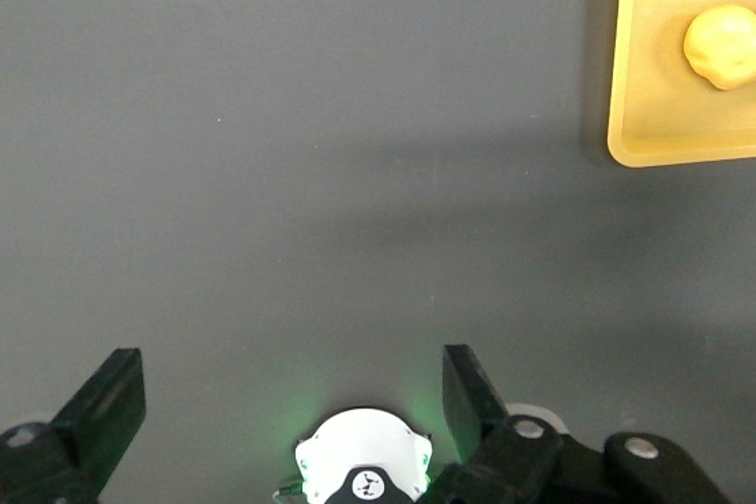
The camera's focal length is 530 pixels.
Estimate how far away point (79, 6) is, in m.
0.54
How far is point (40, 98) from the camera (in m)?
0.57
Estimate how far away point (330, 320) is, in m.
0.66
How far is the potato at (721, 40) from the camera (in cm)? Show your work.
Physical size ≈ 8.1 cm
Edge pixels: (721, 6), (721, 89)
Size in the image = 89 - 6 = 83 px
Distance = focal length · physical size / size in the image = 530 · 8.1 / 83 = 51.7 cm
